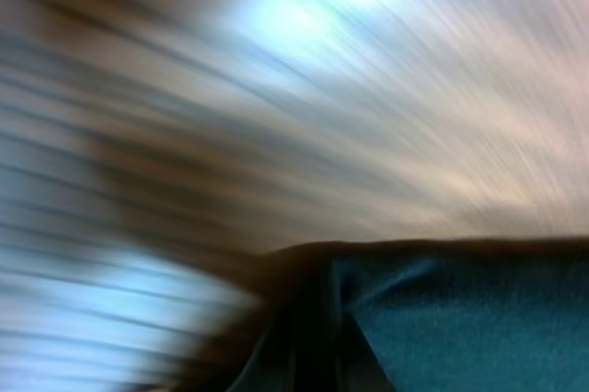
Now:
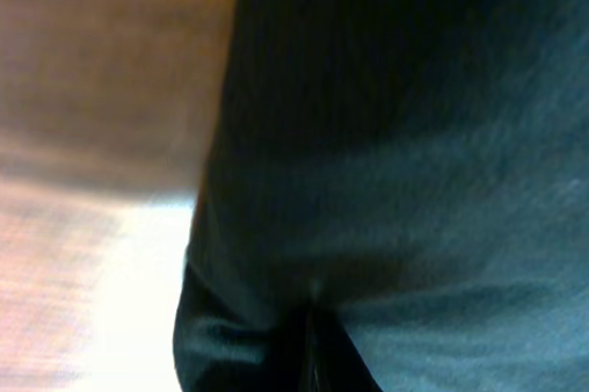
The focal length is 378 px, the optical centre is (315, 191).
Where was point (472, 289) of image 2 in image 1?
out of view
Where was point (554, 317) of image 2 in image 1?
out of view
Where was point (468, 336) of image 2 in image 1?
out of view
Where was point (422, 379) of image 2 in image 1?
out of view
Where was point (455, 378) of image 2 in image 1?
out of view
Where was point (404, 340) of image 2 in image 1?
out of view
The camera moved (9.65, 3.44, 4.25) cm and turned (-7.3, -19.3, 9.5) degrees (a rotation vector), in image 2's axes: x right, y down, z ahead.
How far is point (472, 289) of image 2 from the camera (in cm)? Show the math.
Same point in image 1: out of view, so can't triangulate
Estimated depth ≈ 10.5 cm
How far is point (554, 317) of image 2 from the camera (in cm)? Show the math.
Same point in image 1: out of view, so can't triangulate
Estimated depth ≈ 11.7 cm
